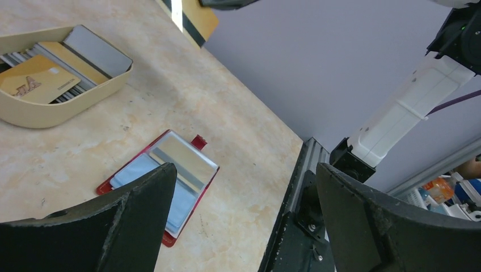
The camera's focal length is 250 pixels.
the tan tray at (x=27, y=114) lateral side vs the fingertips = left
the tan tray depth (from camera) = 9.5 inches
